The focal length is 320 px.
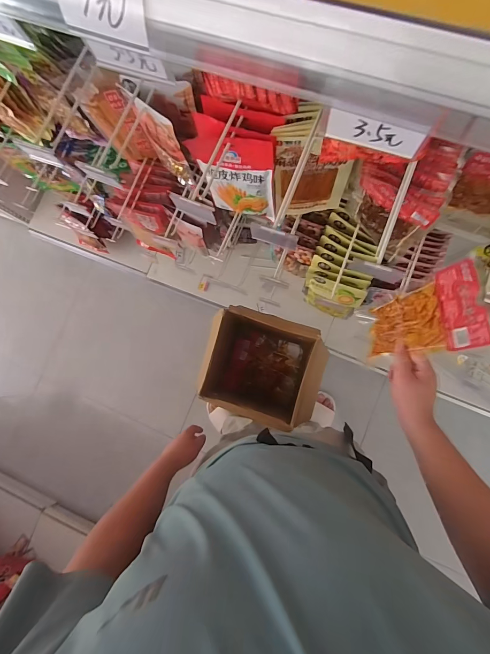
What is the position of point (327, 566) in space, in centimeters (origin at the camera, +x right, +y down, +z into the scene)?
(6.8, 19.7, 26.0)

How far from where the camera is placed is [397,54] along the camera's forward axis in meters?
0.206

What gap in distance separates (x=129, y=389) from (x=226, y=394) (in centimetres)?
113.4

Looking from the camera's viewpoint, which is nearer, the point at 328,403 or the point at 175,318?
the point at 328,403

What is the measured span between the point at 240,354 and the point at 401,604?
0.858 metres

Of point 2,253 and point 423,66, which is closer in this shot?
point 423,66

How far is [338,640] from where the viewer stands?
0.210 meters

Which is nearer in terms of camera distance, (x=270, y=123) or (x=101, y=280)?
(x=270, y=123)

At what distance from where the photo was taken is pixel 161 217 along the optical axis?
98.3cm

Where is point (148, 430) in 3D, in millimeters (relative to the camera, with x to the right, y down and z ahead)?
(-583, 625, 1913)

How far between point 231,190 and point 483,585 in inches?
31.25

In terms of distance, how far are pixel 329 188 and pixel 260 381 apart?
2.033ft

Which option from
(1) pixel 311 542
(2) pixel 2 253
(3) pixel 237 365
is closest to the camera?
(1) pixel 311 542

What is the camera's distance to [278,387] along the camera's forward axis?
1.062 m

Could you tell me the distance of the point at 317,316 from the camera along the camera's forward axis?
1.479m

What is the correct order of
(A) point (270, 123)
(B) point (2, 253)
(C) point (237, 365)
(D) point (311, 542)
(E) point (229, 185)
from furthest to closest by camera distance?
(B) point (2, 253)
(C) point (237, 365)
(E) point (229, 185)
(A) point (270, 123)
(D) point (311, 542)

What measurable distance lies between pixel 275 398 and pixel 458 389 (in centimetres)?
93.9

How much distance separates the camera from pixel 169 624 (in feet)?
0.756

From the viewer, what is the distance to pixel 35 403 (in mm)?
1786

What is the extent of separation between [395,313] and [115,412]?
1.789 metres

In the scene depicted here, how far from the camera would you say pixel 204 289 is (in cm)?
158.8

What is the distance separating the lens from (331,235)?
2.916 feet

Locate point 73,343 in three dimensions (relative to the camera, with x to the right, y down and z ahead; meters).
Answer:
(-1.025, 0.098, 1.896)
